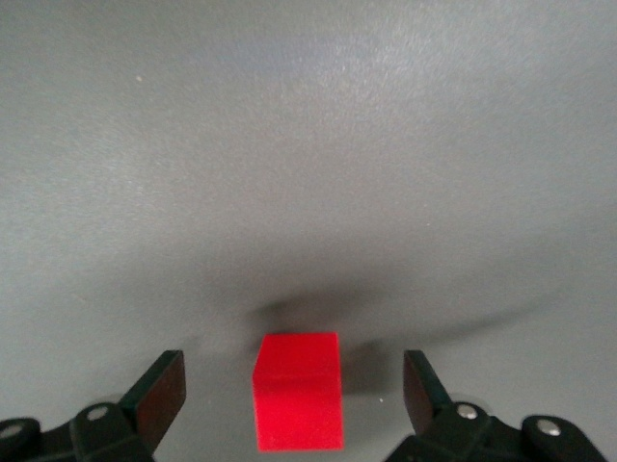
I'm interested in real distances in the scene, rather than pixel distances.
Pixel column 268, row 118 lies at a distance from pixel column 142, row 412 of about 11.9 centimeters.
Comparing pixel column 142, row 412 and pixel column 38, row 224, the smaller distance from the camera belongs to pixel column 142, row 412.
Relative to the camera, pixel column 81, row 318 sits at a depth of 17.9 centimeters.
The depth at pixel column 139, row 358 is 18.3 centimeters.
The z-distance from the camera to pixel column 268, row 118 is 15.9 centimeters.
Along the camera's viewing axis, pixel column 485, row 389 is 18.3 centimeters out.
